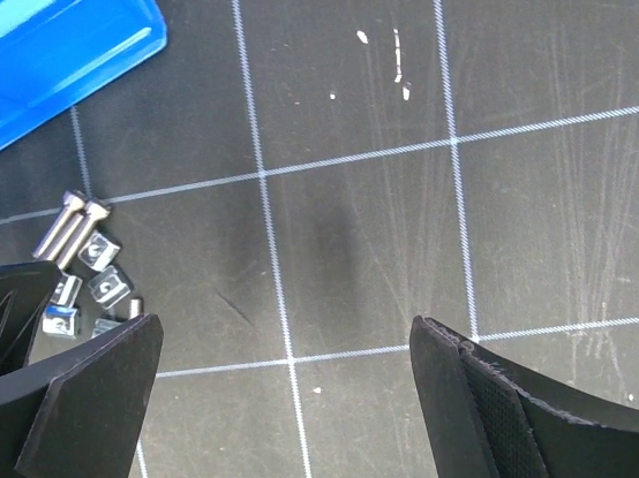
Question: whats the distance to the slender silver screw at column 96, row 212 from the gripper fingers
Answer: 0.165 m

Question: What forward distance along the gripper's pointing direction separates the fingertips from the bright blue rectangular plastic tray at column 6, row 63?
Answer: 0.119 m

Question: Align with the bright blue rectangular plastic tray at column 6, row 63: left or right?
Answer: Left

